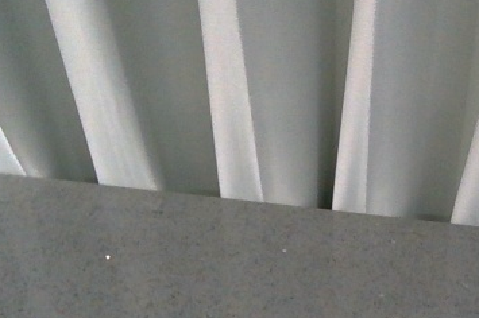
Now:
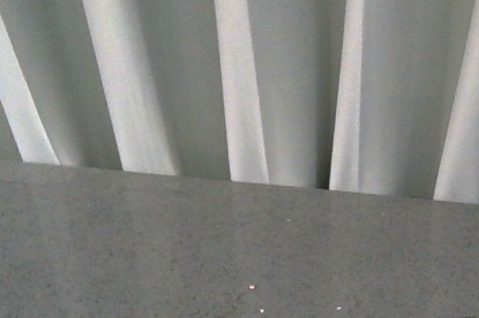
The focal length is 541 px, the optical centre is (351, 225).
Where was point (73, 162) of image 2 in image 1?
[41, 173]
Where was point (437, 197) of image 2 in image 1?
[456, 220]
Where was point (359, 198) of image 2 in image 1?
[366, 221]
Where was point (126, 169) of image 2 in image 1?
[101, 182]
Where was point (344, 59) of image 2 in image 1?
[351, 65]
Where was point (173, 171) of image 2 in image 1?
[154, 186]
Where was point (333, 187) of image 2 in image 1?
[337, 207]
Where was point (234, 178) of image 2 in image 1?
[223, 195]
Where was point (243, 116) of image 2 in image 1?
[232, 128]
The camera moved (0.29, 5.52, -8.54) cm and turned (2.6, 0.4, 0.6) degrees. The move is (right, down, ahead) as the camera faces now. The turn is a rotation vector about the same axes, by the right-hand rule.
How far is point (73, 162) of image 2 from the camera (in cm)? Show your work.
In image 1: (41, 173)
Lens distortion: small
With the camera's turn undone = (41, 173) rotated by (-2.6, -0.4, -0.6) degrees = (37, 201)
Shift in y = 201 − 162 = 39 px
Pixels from centre = 201 − 225 = -24 px
Depth = (focal length × move down − pixels from centre × move ahead) ÷ shift = (541 × 5.52 − (-24) × (-8.54)) ÷ 39 = (2986.32 − 204.96) ÷ 39 = 2781.36 ÷ 39 = 71.3 cm
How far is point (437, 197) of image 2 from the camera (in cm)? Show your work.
In image 1: (456, 220)
Lens distortion: small
With the camera's turn undone = (456, 220) rotated by (-2.6, -0.4, -0.6) degrees = (452, 243)
Shift in y = 243 − 197 = 46 px
Pixels from centre = 243 − 225 = 18 px
Depth = (focal length × move down − pixels from centre × move ahead) ÷ shift = (541 × 5.52 − 18 × (-8.54)) ÷ 46 = (2986.32 − (-153.72)) ÷ 46 = 3140.04 ÷ 46 = 68.3 cm
